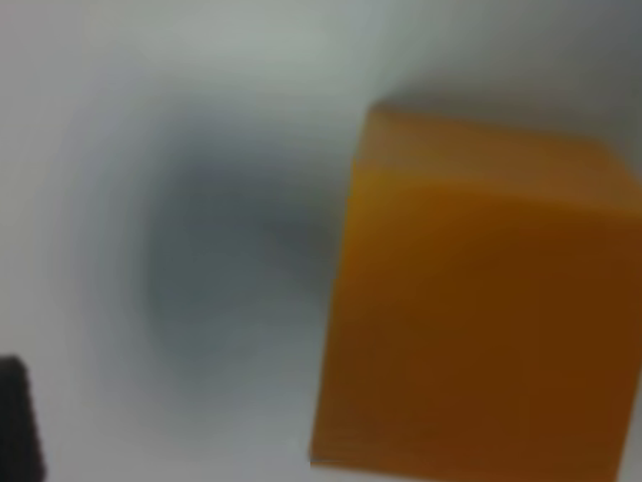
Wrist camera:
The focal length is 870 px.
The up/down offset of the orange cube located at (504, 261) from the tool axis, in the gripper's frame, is 1.1 in up.
